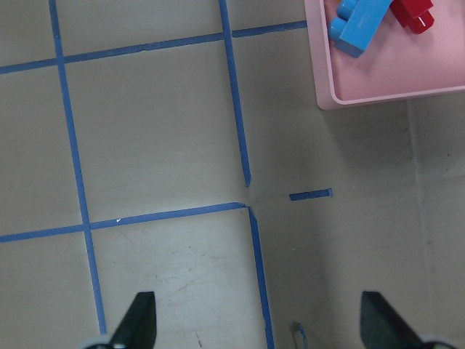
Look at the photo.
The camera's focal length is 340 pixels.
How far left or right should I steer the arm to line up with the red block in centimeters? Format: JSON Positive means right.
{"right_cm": 22}
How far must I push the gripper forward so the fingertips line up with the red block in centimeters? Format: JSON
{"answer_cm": 30}
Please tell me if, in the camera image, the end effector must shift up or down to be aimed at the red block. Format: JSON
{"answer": "up"}
